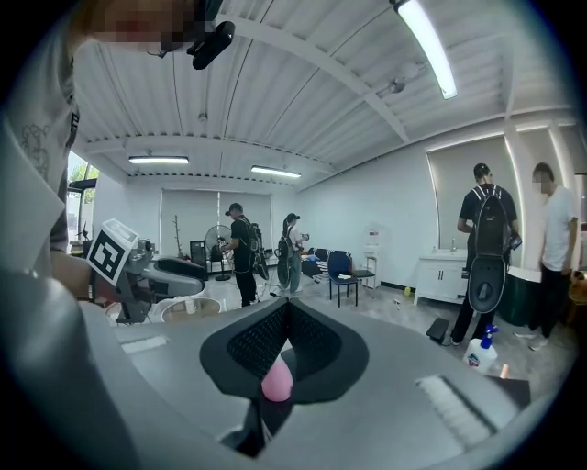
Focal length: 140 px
Q1. Depth to the spot at (332,105), please. Answer in m. Roughly is fine. Reply in plain English.
A1. From where the picture was taken, the spot at (332,105) is about 1.4 metres away.

Q2. Distance of the spot at (284,284) from the lens? Answer in m. Roughly is fine. Reply in plain English.
A2. Seen from the camera, the spot at (284,284) lies at a depth of 2.5 metres.

Q3. Okay, the spot at (333,181) versus the spot at (204,274): which one's closer to the camera? Reply in plain English.
A3. Of the spot at (333,181) and the spot at (204,274), the one in front from the camera's view is the spot at (204,274).

Q4. Could you figure out which of the spot at (245,200) and the spot at (318,271) is farther away? Reply in plain English.
A4. Of the spot at (245,200) and the spot at (318,271), the one farther from the camera is the spot at (245,200).

Q5. what depth is the spot at (287,139) at
Answer in m. Roughly is fine. Reply in plain English.
A5. Relative to the camera, the spot at (287,139) sits at a depth of 2.2 metres.

Q6. What distance is there between the spot at (284,284) and the spot at (333,181)? Answer in m. Roughly is fine. Reply in plain English.
A6. Taking depth into account, the spot at (284,284) and the spot at (333,181) are 2.8 metres apart.

